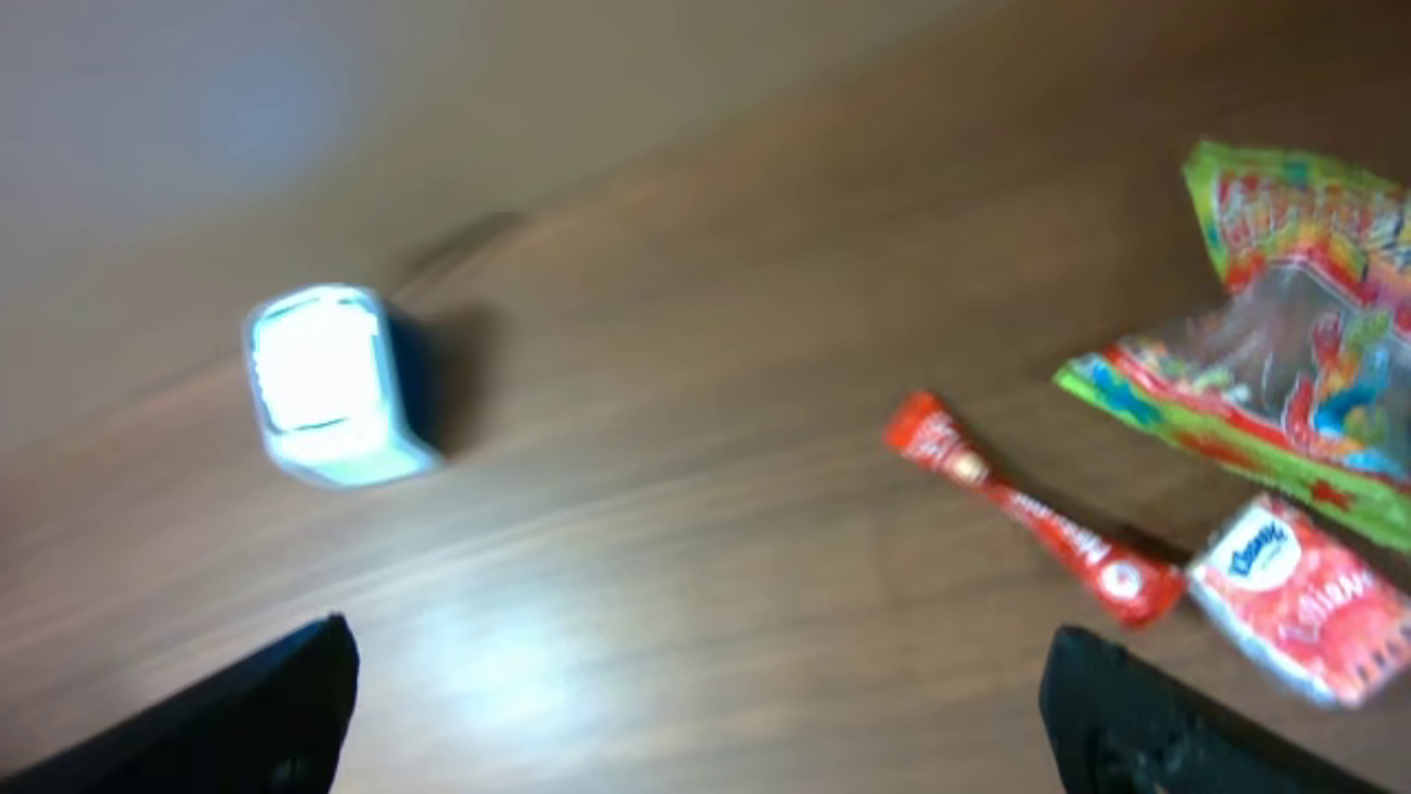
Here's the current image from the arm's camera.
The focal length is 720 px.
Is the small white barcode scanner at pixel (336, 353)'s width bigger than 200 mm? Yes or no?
no
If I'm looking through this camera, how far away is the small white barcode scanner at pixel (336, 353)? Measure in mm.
474
